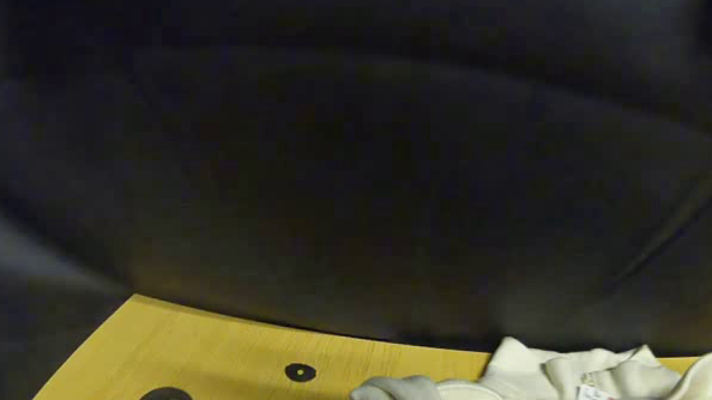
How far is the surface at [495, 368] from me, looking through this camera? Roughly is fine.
Approximately 256mm
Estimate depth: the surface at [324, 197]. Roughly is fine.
Approximately 211mm
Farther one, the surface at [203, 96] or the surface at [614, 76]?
The surface at [203, 96]
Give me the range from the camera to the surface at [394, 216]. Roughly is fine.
Approximately 211mm
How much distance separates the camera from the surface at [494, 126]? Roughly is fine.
Approximately 165mm
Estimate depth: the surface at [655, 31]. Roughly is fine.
Approximately 116mm
